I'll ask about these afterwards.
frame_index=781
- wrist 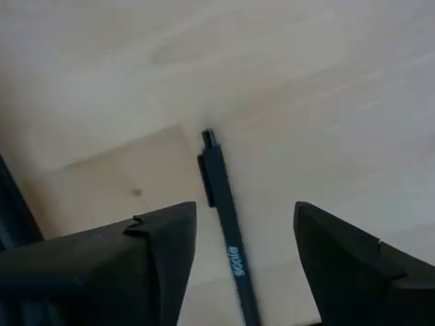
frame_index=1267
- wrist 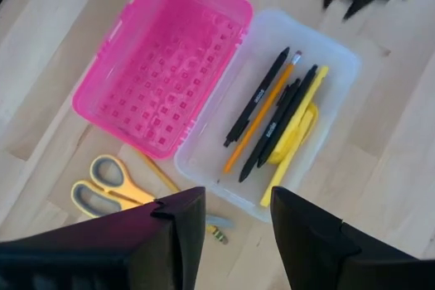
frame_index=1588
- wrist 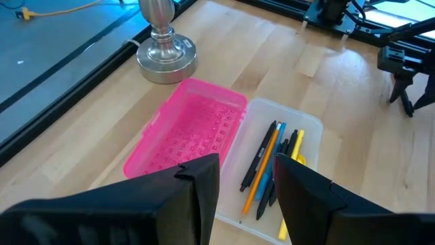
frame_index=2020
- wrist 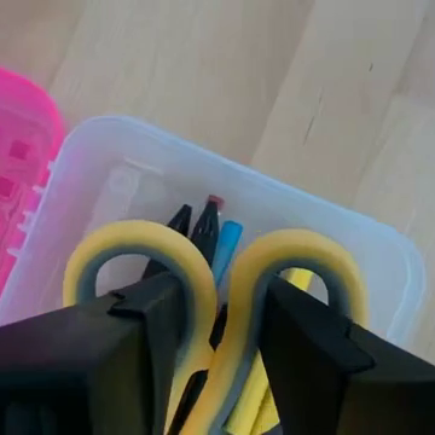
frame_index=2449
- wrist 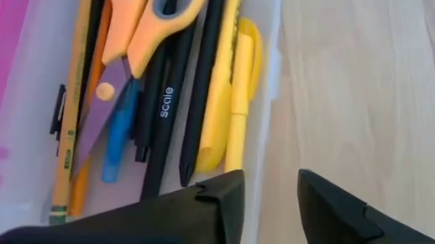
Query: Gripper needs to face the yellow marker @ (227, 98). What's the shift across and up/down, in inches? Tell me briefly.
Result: 0.6 inches left and 0.8 inches up in the tool frame.
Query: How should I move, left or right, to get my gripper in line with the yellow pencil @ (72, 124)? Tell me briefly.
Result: From what I can see, left.
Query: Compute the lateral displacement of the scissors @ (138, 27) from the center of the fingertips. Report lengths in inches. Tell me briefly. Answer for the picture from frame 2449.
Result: Best guess: 2.6 inches left.
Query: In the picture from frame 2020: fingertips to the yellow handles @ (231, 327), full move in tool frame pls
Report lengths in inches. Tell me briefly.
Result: Approximately 0.2 inches right, 0.1 inches down and 0.5 inches back.
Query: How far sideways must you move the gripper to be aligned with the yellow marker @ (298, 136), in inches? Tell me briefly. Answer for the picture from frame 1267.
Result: Close to 4.0 inches right.
